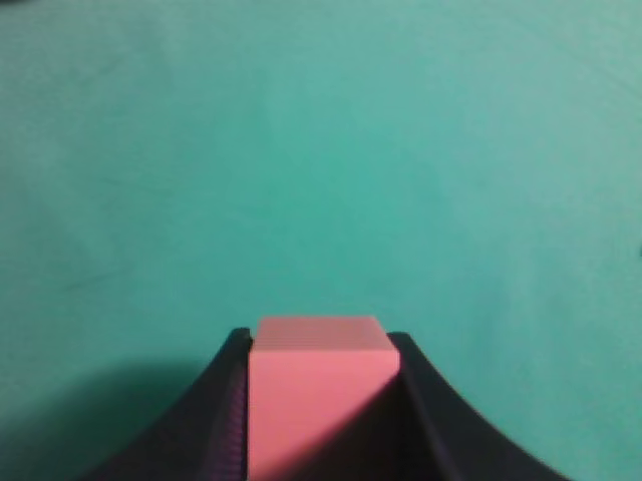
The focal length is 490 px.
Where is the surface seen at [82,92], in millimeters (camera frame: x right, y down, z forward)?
(-99, -54, 205)

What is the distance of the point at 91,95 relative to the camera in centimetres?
20.5

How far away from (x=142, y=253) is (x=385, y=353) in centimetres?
14.0

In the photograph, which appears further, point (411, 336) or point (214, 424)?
point (411, 336)

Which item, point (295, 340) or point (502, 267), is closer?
point (295, 340)

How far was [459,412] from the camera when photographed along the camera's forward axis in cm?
8.2

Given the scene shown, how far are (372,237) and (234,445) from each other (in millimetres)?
136

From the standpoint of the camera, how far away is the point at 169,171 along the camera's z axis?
20.8 cm

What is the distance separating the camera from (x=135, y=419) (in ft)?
0.691

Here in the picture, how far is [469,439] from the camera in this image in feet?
0.245

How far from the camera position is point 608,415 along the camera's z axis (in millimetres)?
217

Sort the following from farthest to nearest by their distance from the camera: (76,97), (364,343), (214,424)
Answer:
(76,97) > (364,343) > (214,424)

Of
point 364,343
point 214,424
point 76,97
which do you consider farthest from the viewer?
point 76,97

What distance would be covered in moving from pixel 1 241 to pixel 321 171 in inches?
5.37

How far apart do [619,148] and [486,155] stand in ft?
0.188

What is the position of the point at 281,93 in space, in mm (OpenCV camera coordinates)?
(-18, -54, 208)

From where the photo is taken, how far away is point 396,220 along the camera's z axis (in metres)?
0.212

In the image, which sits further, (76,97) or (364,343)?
(76,97)

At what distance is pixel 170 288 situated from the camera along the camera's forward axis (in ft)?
0.686

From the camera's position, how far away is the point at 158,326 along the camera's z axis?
210 mm

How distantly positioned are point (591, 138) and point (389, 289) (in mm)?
108

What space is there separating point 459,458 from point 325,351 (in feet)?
0.112

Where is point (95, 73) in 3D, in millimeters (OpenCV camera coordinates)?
(-94, -62, 205)
